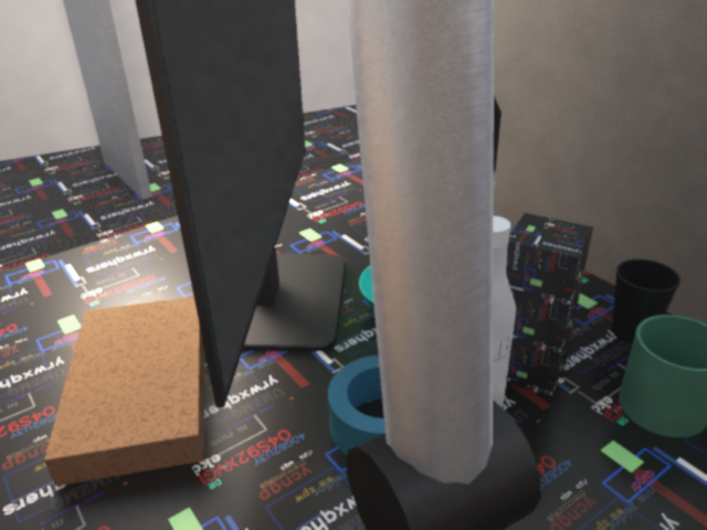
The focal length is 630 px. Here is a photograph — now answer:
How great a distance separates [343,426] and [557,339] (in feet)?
0.798

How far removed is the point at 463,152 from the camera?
0.864 ft

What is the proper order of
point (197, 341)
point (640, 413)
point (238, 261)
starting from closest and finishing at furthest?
point (238, 261) < point (640, 413) < point (197, 341)

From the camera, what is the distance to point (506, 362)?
0.642 meters

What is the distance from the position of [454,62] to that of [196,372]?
0.542 meters

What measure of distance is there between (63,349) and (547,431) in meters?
0.594

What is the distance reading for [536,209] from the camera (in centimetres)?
119.3

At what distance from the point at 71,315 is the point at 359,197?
52.6 centimetres

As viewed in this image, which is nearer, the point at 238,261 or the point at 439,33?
the point at 439,33

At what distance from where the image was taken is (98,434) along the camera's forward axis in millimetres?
630

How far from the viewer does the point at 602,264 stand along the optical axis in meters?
1.111

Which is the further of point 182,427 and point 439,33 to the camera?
point 182,427

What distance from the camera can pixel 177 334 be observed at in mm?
763

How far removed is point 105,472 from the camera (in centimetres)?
62.8

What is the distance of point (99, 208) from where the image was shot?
2.584 metres

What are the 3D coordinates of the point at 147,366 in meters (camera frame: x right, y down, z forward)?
(-0.233, 0.114, 0.715)

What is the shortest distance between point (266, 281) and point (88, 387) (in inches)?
9.93

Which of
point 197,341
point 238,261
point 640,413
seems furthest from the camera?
point 197,341

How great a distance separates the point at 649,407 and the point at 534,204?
60.1 cm

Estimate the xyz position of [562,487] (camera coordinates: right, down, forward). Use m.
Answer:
(0.202, 0.214, 0.608)

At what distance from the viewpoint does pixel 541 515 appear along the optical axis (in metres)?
0.583

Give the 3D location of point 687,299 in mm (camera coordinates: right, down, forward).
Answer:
(529, 55, 1000)
